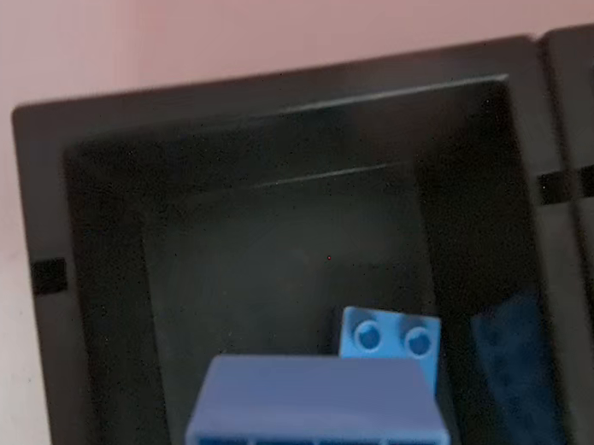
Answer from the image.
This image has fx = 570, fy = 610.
Which has the larger depth value, the spot at (455, 312) or the spot at (51, 289)? The spot at (455, 312)
Say how far the spot at (63, 368) is from the spot at (574, 78). A rough figure will do. Write numbers in words. Five inches
Can you tell how far the spot at (519, 266) is from the camera? A rough figure will do. Write numbers in words. Six inches
What distance is the spot at (574, 78) from the camera at? A rough figure will do. Write numbers in words. Five inches
